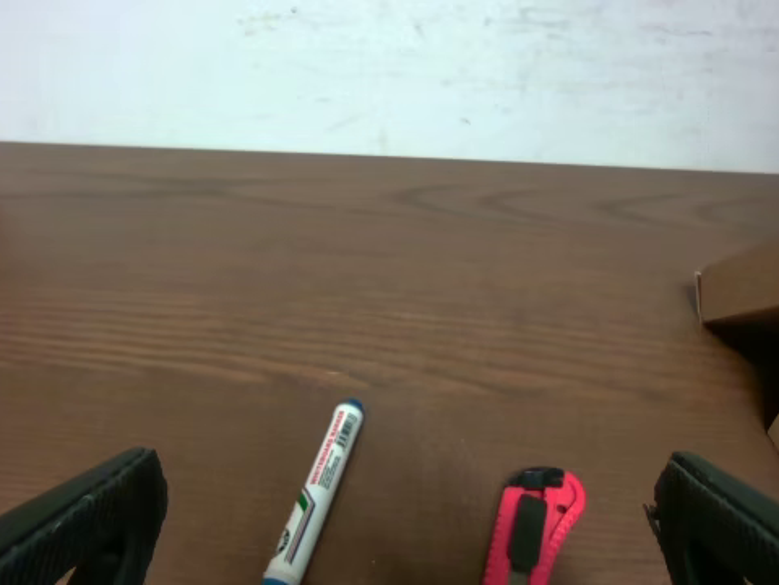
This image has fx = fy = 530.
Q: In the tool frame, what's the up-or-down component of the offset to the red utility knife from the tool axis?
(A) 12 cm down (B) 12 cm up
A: A
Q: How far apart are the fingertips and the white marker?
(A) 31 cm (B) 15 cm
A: B
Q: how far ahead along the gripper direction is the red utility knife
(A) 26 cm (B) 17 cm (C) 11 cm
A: C
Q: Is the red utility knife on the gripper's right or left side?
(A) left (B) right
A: B
